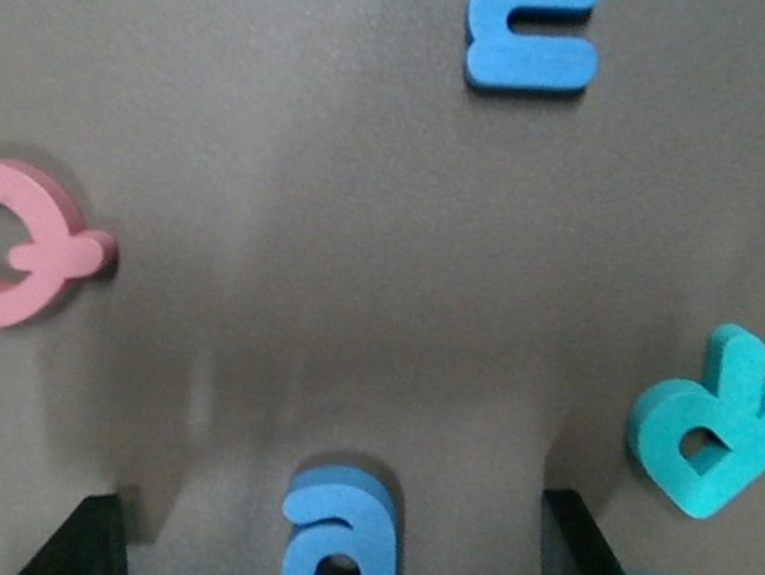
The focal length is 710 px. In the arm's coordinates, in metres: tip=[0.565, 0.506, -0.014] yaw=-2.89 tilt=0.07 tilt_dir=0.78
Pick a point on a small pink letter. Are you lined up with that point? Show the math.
Small pink letter: pixel (66, 251)
Spot straight below the gripper: (334, 502)
Gap right in the picture ≈ -0.047 m
Gap up in the picture ≈ 0.063 m
Picture right, in the arm's axes = (cos(yaw), sin(yaw)) = (cos(-2.89), sin(-2.89)) = (-0.969, -0.249)
Picture up, in the arm's axes = (-sin(yaw), cos(yaw)) = (0.249, -0.969)
Move = gap right × picture right + gap up × picture up = -0.047 × (-0.969, -0.249) + 0.063 × (0.249, -0.969) = (0.061, -0.049) m
New position = tip + move = (0.565, 0.506) + (0.061, -0.049) = (0.626, 0.457) m
Length of the move = √(0.061² + (-0.049)²) = 0.078 m
Lined up (within 0.02 m)? 0.078 ≥ 0.02, so no
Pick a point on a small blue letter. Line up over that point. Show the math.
Small blue letter: pixel (343, 548)
Spot straight below the gripper: (334, 502)
Gap right in the picture ≈ 0.005 m
Gap up in the picture ≈ 0.004 m
Picture right, in the arm's axes = (cos(yaw), sin(yaw)) = (cos(-2.89), sin(-2.89)) = (-0.969, -0.249)
Picture up, in the arm's axes = (-sin(yaw), cos(yaw)) = (0.249, -0.969)
Move = gap right × picture right + gap up × picture up = 0.005 × (-0.969, -0.249) + 0.004 × (0.249, -0.969) = (-0.004, -0.005) m
New position = tip + move = (0.565, 0.506) + (-0.004, -0.005) = (0.561, 0.501) m
Length of the move = √((-0.004)² + (-0.005)²) = 0.006 m
Lined up before the move (within 0.02 m)? 0.006 < 0.02, so yes
